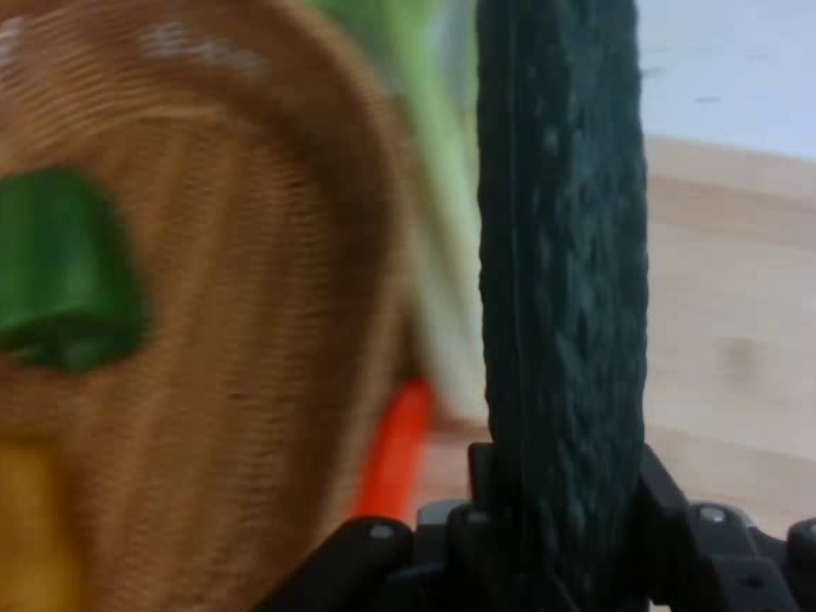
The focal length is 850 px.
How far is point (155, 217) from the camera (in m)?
0.42
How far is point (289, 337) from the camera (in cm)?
40.3
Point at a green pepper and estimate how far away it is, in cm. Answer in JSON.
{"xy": [57, 291], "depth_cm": 38.1}
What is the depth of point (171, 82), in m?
0.43
